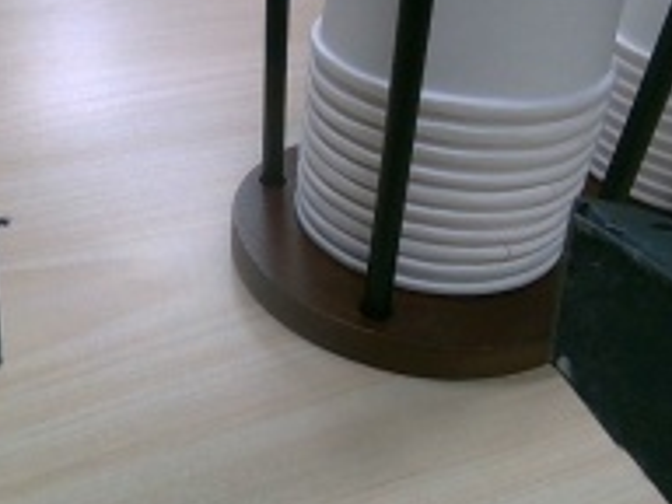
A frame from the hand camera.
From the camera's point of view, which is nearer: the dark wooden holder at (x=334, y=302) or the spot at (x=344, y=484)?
spot at (x=344, y=484)
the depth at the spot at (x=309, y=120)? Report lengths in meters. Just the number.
0.203
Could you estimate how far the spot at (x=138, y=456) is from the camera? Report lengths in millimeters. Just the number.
163
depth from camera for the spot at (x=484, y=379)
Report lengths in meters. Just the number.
0.197
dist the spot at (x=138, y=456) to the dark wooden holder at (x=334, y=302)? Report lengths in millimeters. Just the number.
62
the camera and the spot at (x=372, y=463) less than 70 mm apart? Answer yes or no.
No.
